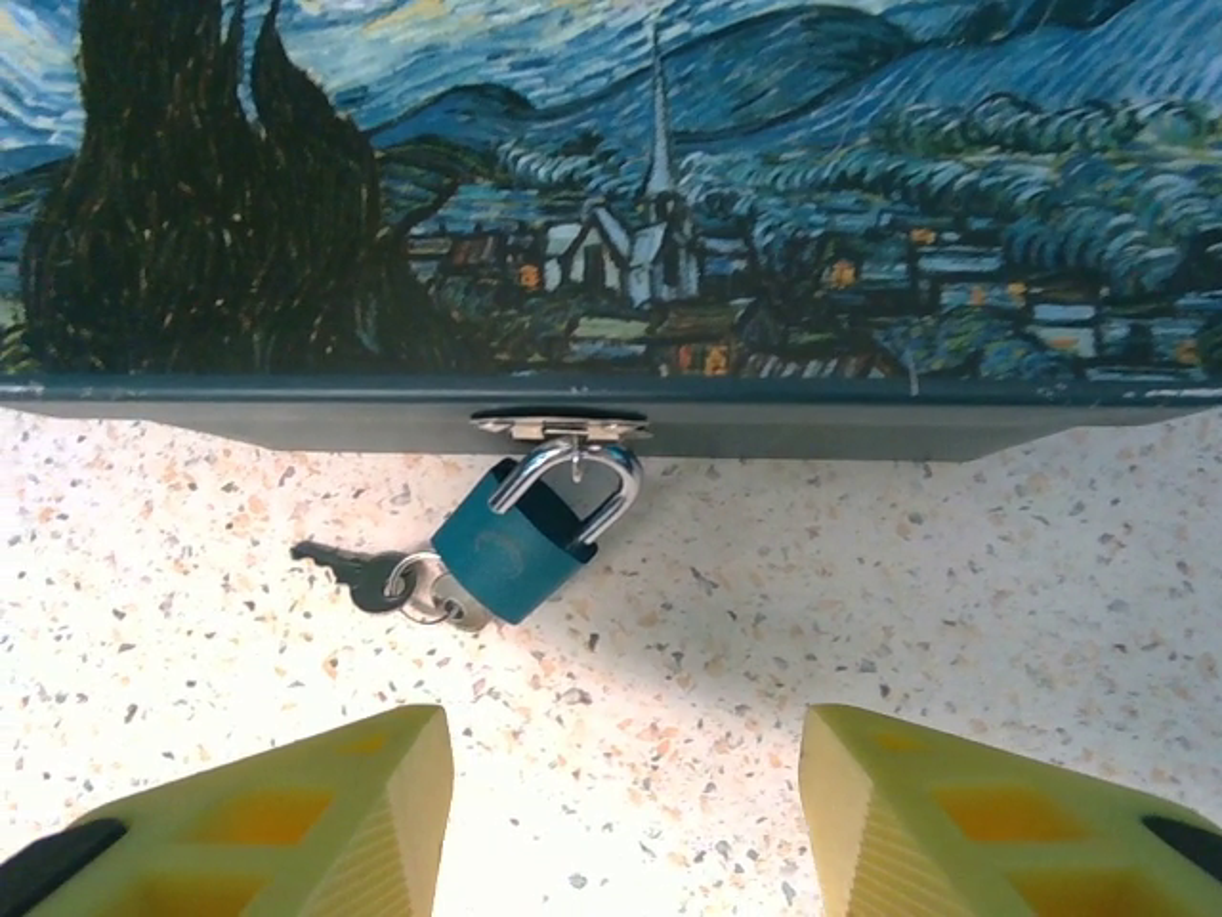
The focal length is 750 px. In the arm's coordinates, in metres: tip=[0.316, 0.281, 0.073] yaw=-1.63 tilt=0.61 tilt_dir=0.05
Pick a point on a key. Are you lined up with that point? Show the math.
Key: at (367, 574)
Where the gripper would land if it went straight down: (648, 678)
Error right in the image ≈ -0.060 m
Error up in the image ≈ 0.021 m
Image right, in the arm's axes = (cos(yaw), sin(yaw)) = (cos(-1.63), sin(-1.63)) = (-0.059, -0.998)
Image up, in the arm's axes = (-sin(yaw), cos(yaw)) = (0.998, -0.059)
Move = error right × image right + error up × image up = -0.060 × (-0.059, -0.998) + 0.021 × (0.998, -0.059) = (0.024, 0.059) m
Target = tip + move = (0.316, 0.281) + (0.024, 0.059) = (0.340, 0.340) m
Distance to move = √(0.024² + 0.059²) = 0.064 m
Lined up (within 0.02 m)? 0.064 ≥ 0.02, so no
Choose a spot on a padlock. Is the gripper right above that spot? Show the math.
Padlock: at (516, 543)
Where the gripper would land if it went straight down: (648, 678)
Error right in the image ≈ -0.023 m
Error up in the image ≈ 0.027 m
Image right, in the arm's axes = (cos(yaw), sin(yaw)) = (cos(-1.63), sin(-1.63)) = (-0.059, -0.998)
Image up, in the arm's axes = (-sin(yaw), cos(yaw)) = (0.998, -0.059)
Move = error right × image right + error up × image up = -0.023 × (-0.059, -0.998) + 0.027 × (0.998, -0.059) = (0.028, 0.021) m
Target = tip + move = (0.316, 0.281) + (0.028, 0.021) = (0.344, 0.302) m
Distance to move = √(0.028² + 0.021²) = 0.035 m
Lined up (within 0.02 m)? 0.035 ≥ 0.02, so no
